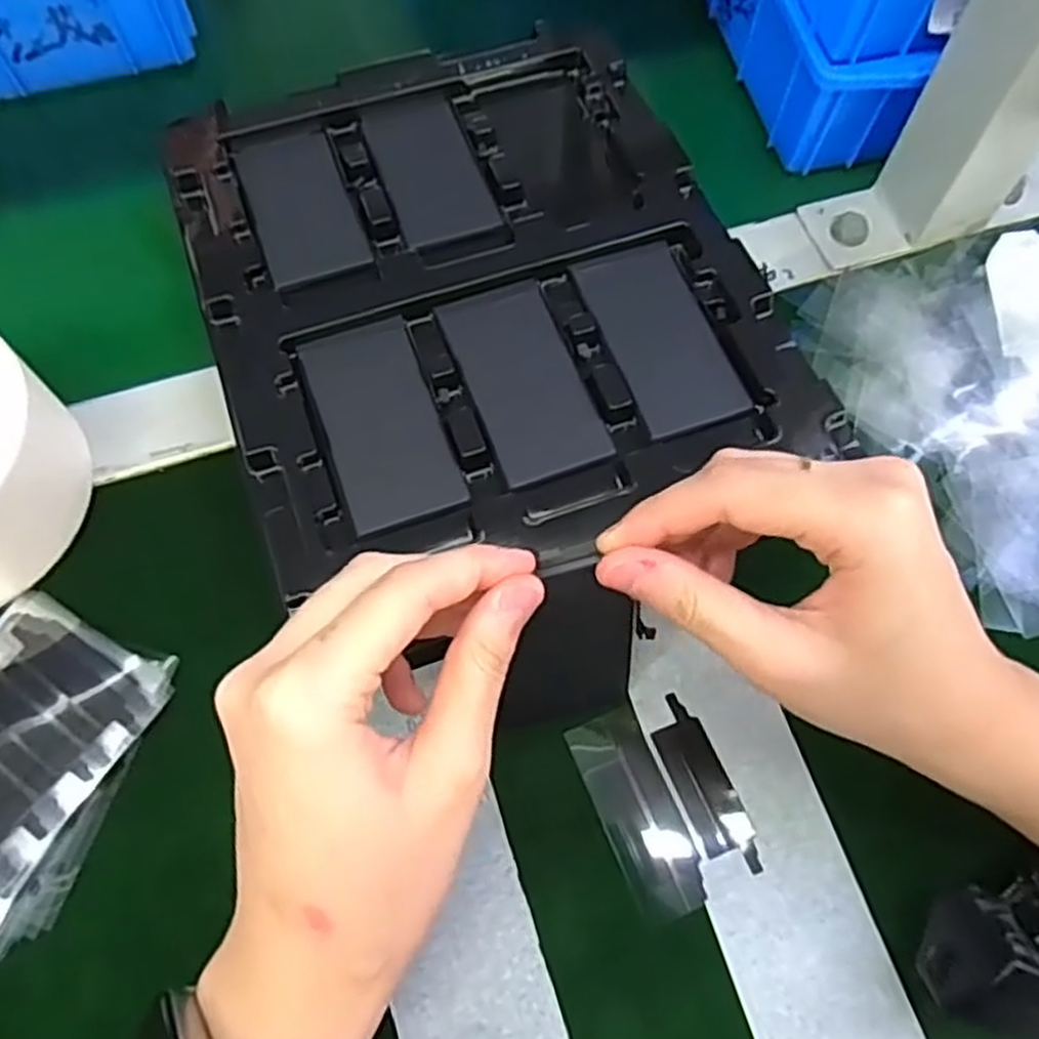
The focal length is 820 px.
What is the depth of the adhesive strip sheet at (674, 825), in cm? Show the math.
Endpoints: (606, 713), (700, 908)
Actual span: about 7.7 cm
Apparent span = sqrt((700 - 606)^2 + (908 - 713)^2) = 216 px
Distance from the camera = focal length * actual span / apparent span = 820 * 7.7 / 216 = 29.2 cm
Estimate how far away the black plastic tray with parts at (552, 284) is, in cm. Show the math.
Endpoints: (231, 423), (766, 278)
Actual span: about 23.7 cm
Apparent span = sqrt((766 - 231)^2 + (423 - 278)^2) = 554 px
Distance from the camera = focal length * actual span / apparent span = 820 * 23.7 / 554 = 35.1 cm
